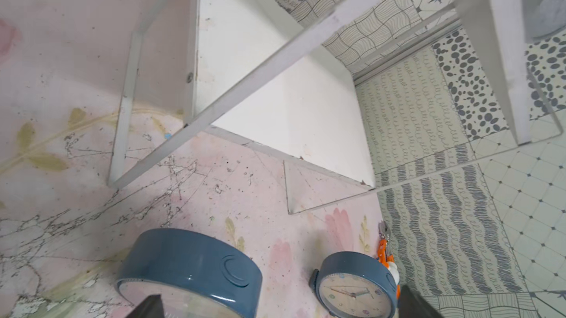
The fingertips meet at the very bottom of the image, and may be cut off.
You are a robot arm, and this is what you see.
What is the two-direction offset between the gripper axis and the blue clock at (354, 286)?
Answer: 0.112 meters right, then 0.260 meters down
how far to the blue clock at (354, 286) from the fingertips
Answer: 0.358 meters
